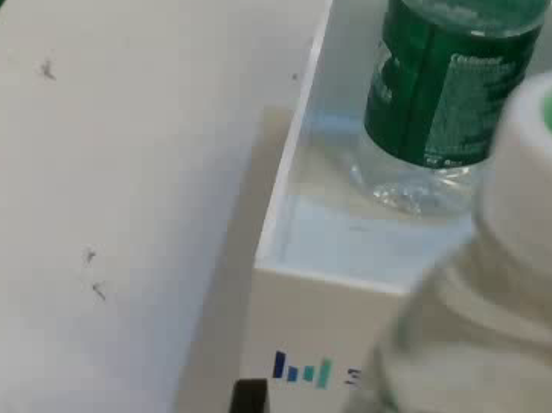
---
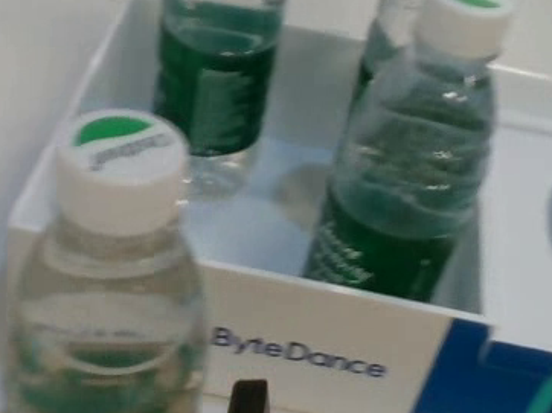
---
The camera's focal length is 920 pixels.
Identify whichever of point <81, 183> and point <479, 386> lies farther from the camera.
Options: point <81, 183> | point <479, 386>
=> point <479, 386>
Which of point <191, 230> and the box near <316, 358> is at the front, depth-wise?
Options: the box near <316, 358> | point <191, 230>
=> the box near <316, 358>
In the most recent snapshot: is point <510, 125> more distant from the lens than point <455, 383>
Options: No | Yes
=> Yes
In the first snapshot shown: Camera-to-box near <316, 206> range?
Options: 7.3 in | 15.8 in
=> 15.8 in
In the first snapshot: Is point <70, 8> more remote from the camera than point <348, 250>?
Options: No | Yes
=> Yes
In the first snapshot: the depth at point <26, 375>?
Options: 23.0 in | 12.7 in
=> 12.7 in
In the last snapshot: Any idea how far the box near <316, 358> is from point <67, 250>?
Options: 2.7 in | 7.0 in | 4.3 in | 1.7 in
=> 7.0 in
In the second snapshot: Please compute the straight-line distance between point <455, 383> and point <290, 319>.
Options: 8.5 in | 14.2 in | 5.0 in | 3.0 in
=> 3.0 in
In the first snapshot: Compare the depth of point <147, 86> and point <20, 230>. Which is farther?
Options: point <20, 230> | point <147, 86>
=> point <147, 86>
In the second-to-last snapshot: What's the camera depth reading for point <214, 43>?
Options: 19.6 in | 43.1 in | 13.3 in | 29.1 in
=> 19.6 in
